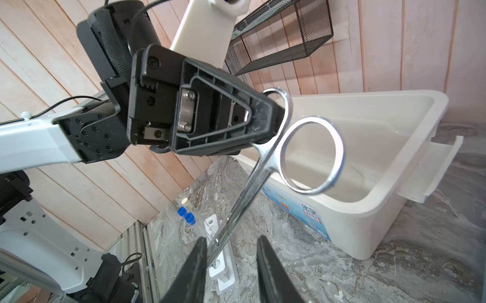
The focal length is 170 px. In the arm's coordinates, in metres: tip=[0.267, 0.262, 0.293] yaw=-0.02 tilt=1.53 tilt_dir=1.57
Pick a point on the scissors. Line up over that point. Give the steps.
Scissors: pixel (270, 163)
Spot straight below the gripper: below the picture
Gap right in the picture ≈ 0.038 m
Gap up in the picture ≈ 0.015 m
Picture right, in the arm's axes = (cos(yaw), sin(yaw)) = (cos(-0.02), sin(-0.02)) = (1.000, -0.020)
Picture up, in the arm's axes = (-sin(yaw), cos(yaw)) = (0.020, 1.000)
Move = gap right × picture right + gap up × picture up = 0.038 × (1.000, -0.020) + 0.015 × (0.020, 1.000) = (0.038, 0.014) m
New position = tip + move = (0.267, 0.262) + (0.038, 0.014) = (0.305, 0.276) m
Length of the move = √(0.038² + 0.014²) = 0.040 m
Lined up before moving (within 0.02 m)? 0.040 ≥ 0.02, so no
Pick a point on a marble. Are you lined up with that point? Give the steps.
Marble: pixel (426, 263)
Spot straight below the gripper: below the picture
Gap right in the picture ≈ 0.175 m
Gap up in the picture ≈ 0.076 m
Picture right, in the arm's axes = (cos(yaw), sin(yaw)) = (cos(-0.02), sin(-0.02)) = (1.000, -0.020)
Picture up, in the arm's axes = (-sin(yaw), cos(yaw)) = (0.020, 1.000)
Move = gap right × picture right + gap up × picture up = 0.175 × (1.000, -0.020) + 0.076 × (0.020, 1.000) = (0.177, 0.072) m
New position = tip + move = (0.267, 0.262) + (0.177, 0.072) = (0.444, 0.334) m
Length of the move = √(0.177² + 0.072²) = 0.191 m
Lined up (within 0.02 m)? 0.191 ≥ 0.02, so no
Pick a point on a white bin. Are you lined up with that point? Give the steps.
White bin: pixel (395, 164)
Spot straight below the gripper: below the picture
Gap right in the picture ≈ 0.158 m
Gap up in the picture ≈ 0.098 m
Picture right, in the arm's axes = (cos(yaw), sin(yaw)) = (cos(-0.02), sin(-0.02)) = (1.000, -0.020)
Picture up, in the arm's axes = (-sin(yaw), cos(yaw)) = (0.020, 1.000)
Move = gap right × picture right + gap up × picture up = 0.158 × (1.000, -0.020) + 0.098 × (0.020, 1.000) = (0.160, 0.095) m
New position = tip + move = (0.267, 0.262) + (0.160, 0.095) = (0.427, 0.357) m
Length of the move = √(0.160² + 0.095²) = 0.186 m
Lined up (within 0.02 m)? 0.186 ≥ 0.02, so no
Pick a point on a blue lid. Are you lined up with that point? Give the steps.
Blue lid: pixel (189, 217)
Spot straight below the gripper: below the picture
Gap right in the picture ≈ -0.146 m
Gap up in the picture ≈ 0.160 m
Picture right, in the arm's axes = (cos(yaw), sin(yaw)) = (cos(-0.02), sin(-0.02)) = (1.000, -0.020)
Picture up, in the arm's axes = (-sin(yaw), cos(yaw)) = (0.020, 1.000)
Move = gap right × picture right + gap up × picture up = -0.146 × (1.000, -0.020) + 0.160 × (0.020, 1.000) = (-0.143, 0.163) m
New position = tip + move = (0.267, 0.262) + (-0.143, 0.163) = (0.124, 0.425) m
Length of the move = √((-0.143)² + 0.163²) = 0.217 m
Lined up (within 0.02 m)? 0.217 ≥ 0.02, so no
